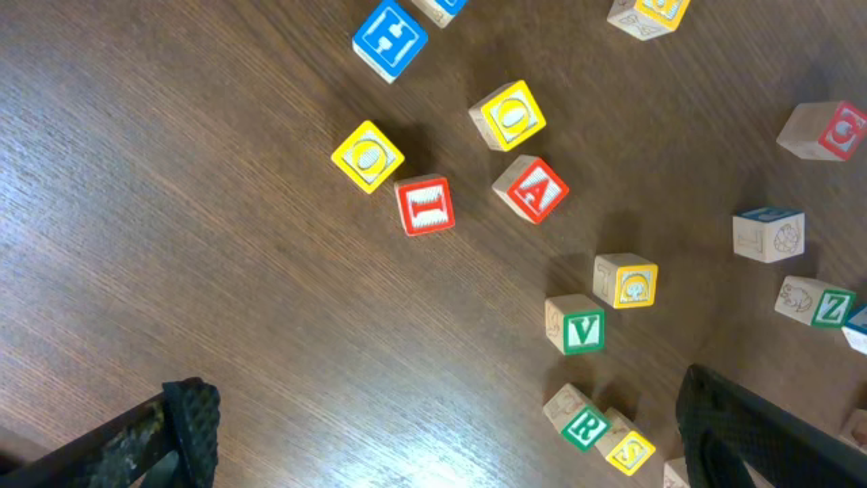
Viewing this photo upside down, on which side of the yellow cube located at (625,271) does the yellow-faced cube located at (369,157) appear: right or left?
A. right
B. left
A. right
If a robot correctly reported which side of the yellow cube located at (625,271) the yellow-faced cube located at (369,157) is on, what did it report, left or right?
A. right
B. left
B. left
